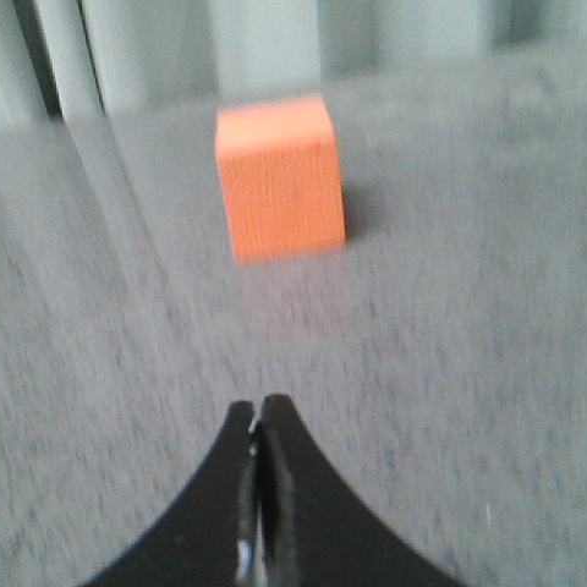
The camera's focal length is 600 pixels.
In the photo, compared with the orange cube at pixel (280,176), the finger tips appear lower.
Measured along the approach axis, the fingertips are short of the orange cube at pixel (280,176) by 0.202 m.
